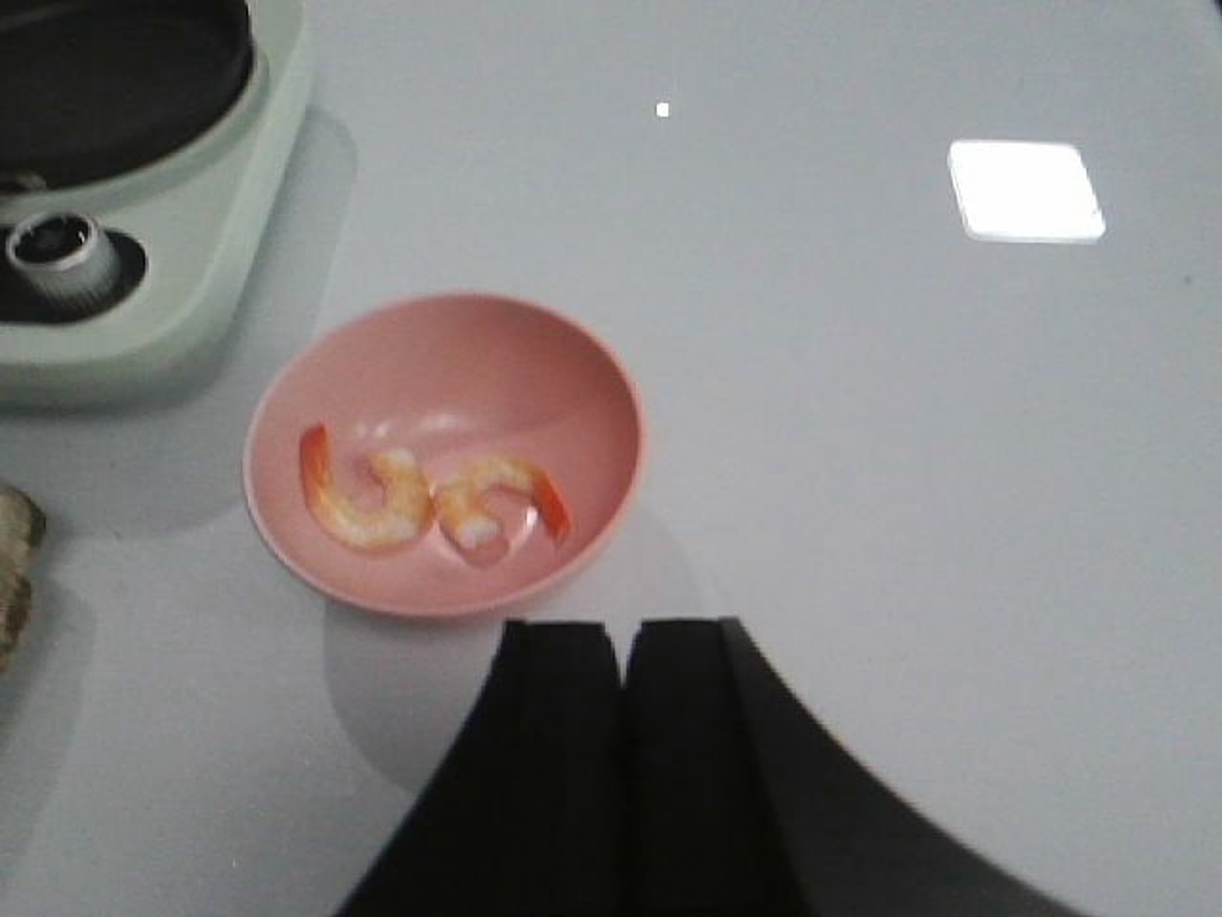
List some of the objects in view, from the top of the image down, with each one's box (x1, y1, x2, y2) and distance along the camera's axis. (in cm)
black pan: [0, 0, 252, 193], 42.4 cm
light green electric stove: [0, 0, 313, 407], 35.5 cm
white square: [949, 139, 1106, 243], 48.0 cm
pink bowl: [242, 294, 643, 615], 37.2 cm
shrimp: [300, 424, 432, 550], 35.1 cm
shrimp: [433, 455, 571, 552], 35.2 cm

